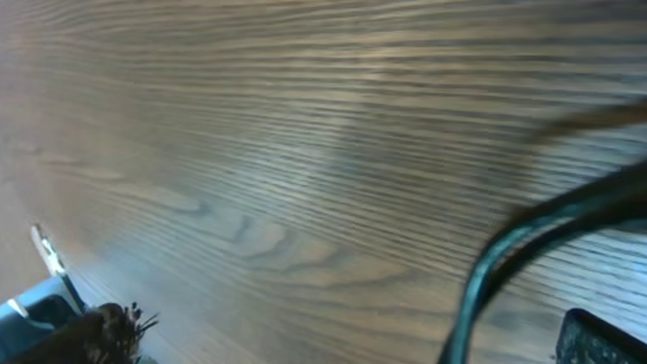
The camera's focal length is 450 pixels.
<question>Report the depth value at pixel (x=282, y=328). Give it in millimeters. No need to be exact. Format: JSON</question>
<answer>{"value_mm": 254}</answer>
<question>How far off is pixel (x=397, y=118) from whoever took this picture in millimeters? No need to be exact. Format: JSON</question>
<answer>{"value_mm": 133}</answer>
<question>Estimate depth: pixel (x=606, y=212). Give it in millimeters. No need to be exact. Format: JSON</question>
<answer>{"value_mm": 104}</answer>
